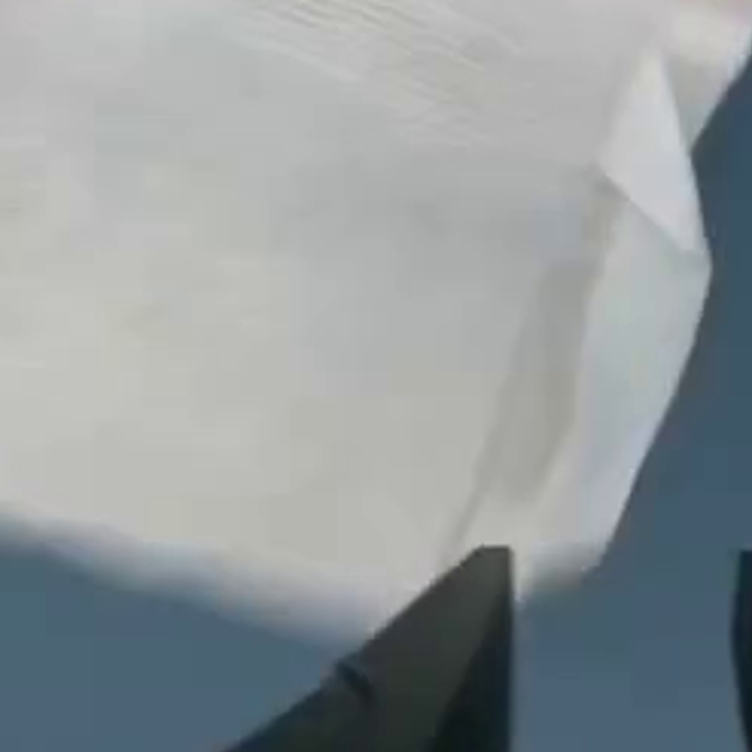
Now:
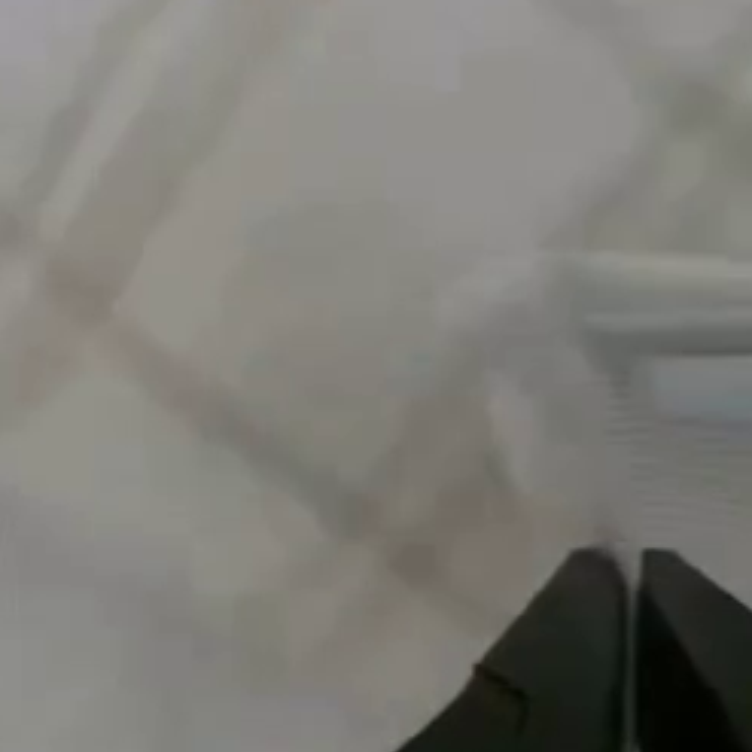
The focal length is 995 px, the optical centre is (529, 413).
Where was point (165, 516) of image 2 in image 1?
out of view
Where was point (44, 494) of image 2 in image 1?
out of view
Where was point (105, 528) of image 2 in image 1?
out of view
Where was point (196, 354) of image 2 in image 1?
out of view
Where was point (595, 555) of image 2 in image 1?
on the gripper
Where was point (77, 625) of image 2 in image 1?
out of view
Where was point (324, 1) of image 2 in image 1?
out of view
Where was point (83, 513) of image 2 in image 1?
out of view
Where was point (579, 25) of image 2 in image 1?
out of view
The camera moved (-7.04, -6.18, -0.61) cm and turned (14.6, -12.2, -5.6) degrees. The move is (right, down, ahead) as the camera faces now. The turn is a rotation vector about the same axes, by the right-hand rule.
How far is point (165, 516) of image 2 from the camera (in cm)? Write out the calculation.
Match in image 1: out of view, so can't triangulate
Depth: about 17.0 cm
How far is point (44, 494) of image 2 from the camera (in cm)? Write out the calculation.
Match in image 1: out of view, so can't triangulate
Depth: about 17.2 cm
